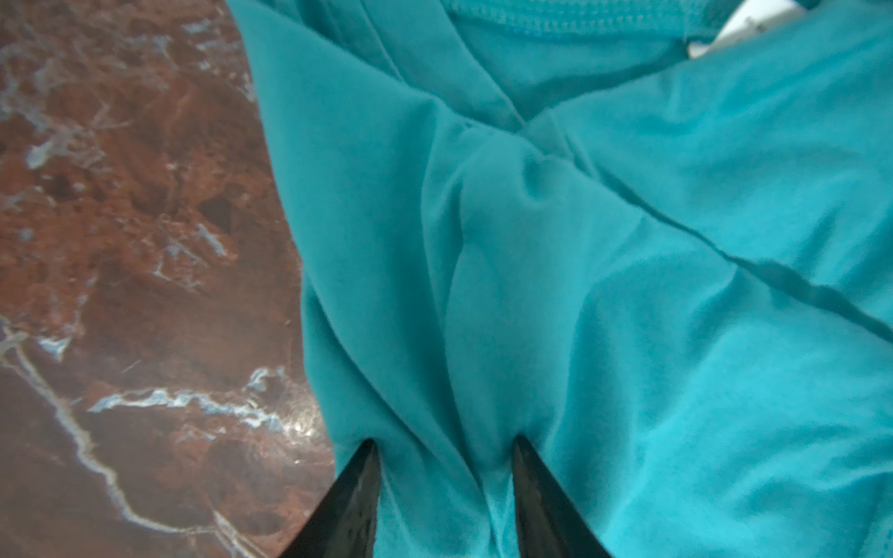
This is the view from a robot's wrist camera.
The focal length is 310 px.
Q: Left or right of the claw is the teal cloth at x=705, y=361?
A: That's right.
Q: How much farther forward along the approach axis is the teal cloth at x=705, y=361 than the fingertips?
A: 0.012m in the pointing direction.
